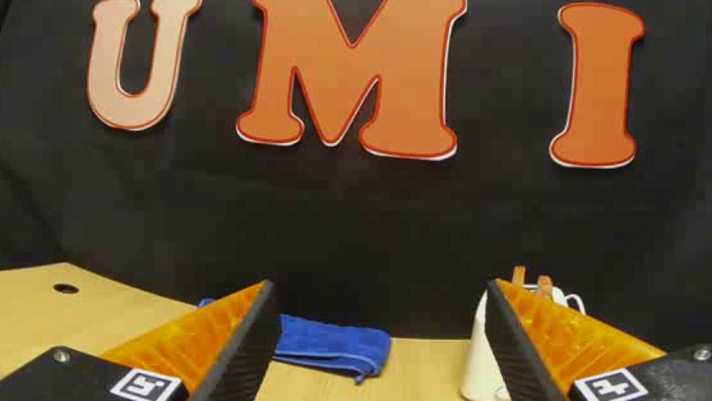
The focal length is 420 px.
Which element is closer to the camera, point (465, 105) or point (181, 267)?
point (465, 105)

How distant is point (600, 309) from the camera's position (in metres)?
0.560

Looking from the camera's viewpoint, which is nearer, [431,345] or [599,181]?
[599,181]

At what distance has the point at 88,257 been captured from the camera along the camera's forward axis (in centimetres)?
71.0

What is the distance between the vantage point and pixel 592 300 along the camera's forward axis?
55.9 centimetres

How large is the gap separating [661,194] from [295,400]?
61.0 cm

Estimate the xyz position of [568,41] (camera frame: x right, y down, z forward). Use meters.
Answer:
(0.314, -0.250, 0.495)

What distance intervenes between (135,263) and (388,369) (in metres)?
0.496

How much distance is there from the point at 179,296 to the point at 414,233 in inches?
17.75

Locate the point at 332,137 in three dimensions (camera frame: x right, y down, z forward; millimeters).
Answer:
(-34, -100, 568)

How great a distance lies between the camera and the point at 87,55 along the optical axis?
63.4cm

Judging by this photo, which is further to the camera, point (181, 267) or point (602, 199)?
point (181, 267)

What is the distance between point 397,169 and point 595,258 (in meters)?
0.343

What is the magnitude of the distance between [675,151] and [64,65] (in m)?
1.137

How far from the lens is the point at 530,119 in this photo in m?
0.523

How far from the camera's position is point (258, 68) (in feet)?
1.883

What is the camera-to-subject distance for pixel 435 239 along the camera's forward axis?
582mm

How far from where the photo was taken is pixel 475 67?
0.524 m

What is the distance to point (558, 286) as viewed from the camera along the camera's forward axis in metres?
0.565

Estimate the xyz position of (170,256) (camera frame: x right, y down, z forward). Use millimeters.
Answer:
(-327, 127, 674)

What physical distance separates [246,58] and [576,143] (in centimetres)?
51.4
